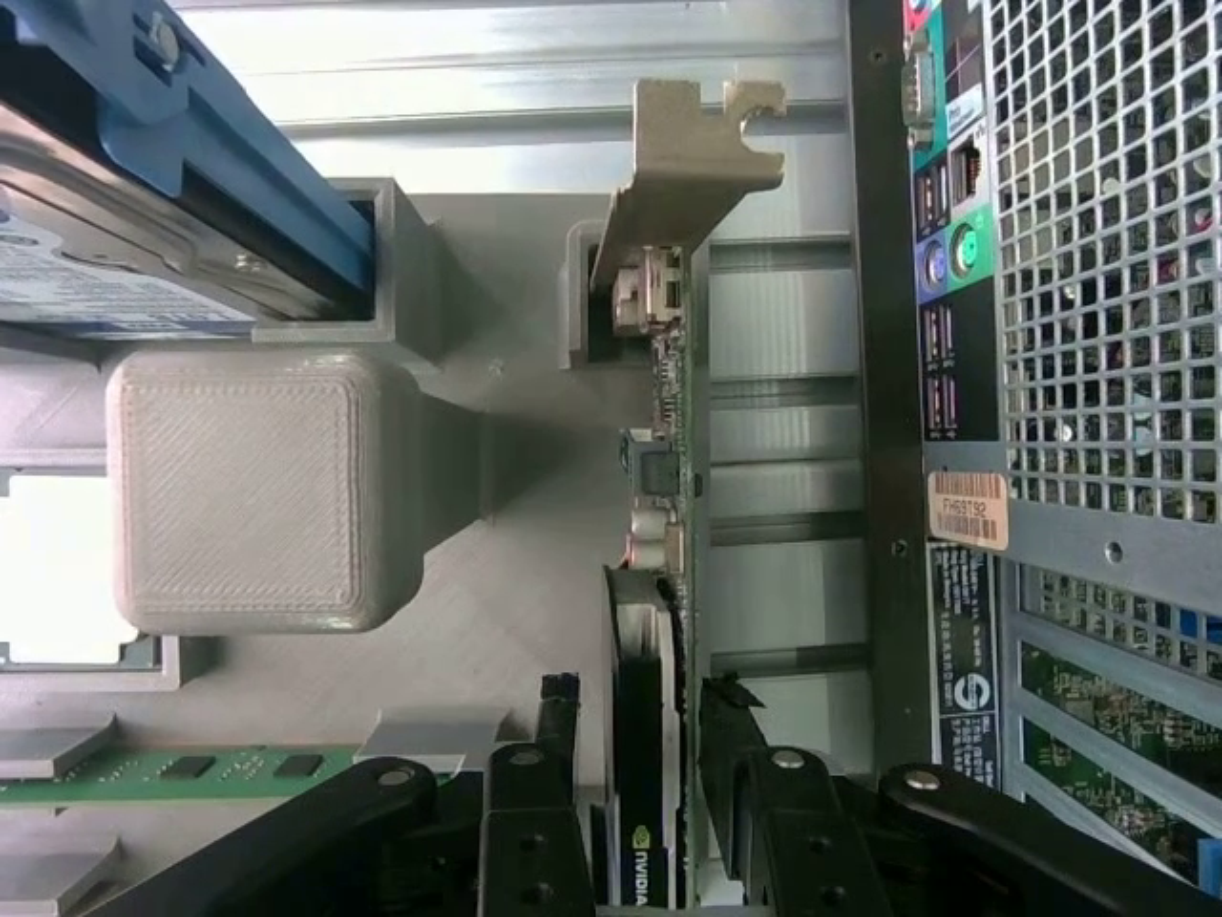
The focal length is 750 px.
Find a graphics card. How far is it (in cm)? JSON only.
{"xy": [671, 476], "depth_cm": 14.5}
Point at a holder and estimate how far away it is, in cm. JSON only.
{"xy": [241, 488], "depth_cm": 7.2}
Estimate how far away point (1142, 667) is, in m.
0.145
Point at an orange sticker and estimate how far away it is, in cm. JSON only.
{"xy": [969, 509], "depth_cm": 18.1}
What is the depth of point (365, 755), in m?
0.191
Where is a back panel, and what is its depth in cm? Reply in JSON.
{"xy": [1070, 285], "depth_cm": 14.1}
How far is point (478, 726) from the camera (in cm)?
21.0
